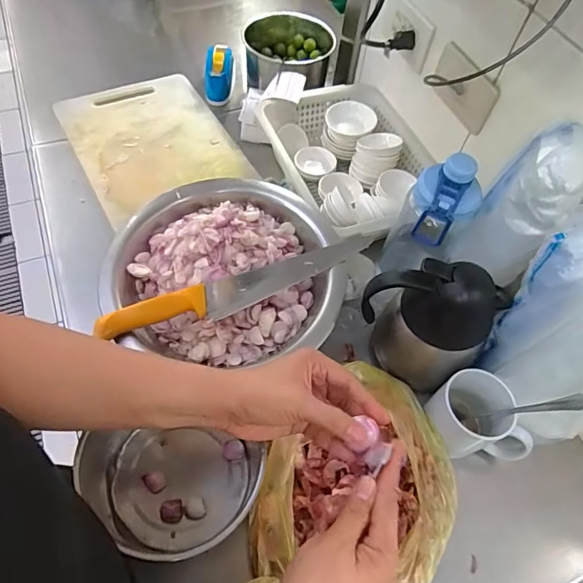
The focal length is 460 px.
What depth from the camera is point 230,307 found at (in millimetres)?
564

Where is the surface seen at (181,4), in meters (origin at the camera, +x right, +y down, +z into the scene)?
(-0.303, -0.792, 1.258)

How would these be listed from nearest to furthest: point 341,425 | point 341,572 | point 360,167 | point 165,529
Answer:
point 341,572 → point 341,425 → point 165,529 → point 360,167

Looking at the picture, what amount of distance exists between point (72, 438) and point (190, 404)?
0.152 meters

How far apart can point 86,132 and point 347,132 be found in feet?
1.523

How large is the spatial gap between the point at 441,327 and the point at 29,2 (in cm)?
124.3

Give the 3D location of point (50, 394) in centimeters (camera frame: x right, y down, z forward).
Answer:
(-19.4, 8.3, 36.7)

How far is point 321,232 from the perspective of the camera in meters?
0.664

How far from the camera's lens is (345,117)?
812 mm

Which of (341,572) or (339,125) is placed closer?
(341,572)

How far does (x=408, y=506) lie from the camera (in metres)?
0.470

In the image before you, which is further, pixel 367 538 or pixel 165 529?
pixel 165 529

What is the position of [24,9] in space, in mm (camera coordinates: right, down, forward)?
(-651, -688, 1113)

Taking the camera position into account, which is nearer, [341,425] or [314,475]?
[341,425]

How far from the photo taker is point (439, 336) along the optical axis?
1.759 ft

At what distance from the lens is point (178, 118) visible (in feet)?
2.829

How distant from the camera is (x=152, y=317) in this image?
546 mm

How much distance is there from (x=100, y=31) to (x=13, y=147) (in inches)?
43.23

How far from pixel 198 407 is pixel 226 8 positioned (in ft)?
4.094

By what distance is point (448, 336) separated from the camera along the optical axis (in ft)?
1.737

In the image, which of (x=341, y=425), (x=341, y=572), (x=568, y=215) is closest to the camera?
(x=341, y=572)

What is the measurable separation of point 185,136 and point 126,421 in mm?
598

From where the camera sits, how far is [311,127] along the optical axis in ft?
2.772
